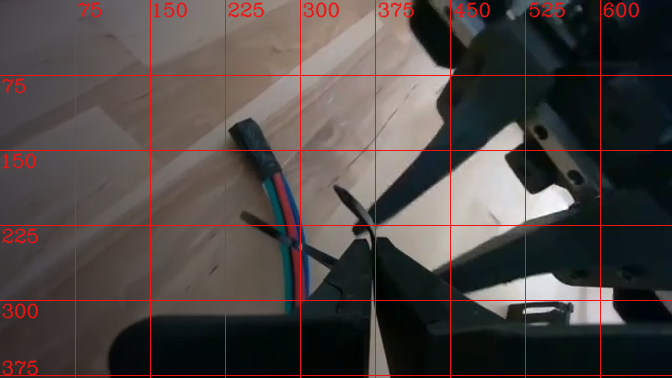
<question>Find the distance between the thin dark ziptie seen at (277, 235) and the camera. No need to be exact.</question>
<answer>195 millimeters</answer>
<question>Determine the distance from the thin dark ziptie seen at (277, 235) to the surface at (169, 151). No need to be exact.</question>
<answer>73 millimeters</answer>
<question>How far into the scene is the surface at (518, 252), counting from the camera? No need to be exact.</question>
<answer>108 millimeters</answer>
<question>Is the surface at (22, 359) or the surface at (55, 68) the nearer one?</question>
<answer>The surface at (22, 359)</answer>
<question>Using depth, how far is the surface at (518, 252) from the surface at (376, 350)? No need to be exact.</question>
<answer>127 millimeters</answer>
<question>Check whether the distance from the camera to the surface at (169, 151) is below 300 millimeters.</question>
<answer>Yes</answer>
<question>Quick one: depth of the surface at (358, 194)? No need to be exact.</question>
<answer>237 millimeters</answer>
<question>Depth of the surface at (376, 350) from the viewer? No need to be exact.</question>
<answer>204 millimeters</answer>
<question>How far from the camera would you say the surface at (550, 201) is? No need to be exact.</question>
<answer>377 millimeters</answer>
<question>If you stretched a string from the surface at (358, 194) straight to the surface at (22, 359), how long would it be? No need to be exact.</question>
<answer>182 millimeters</answer>
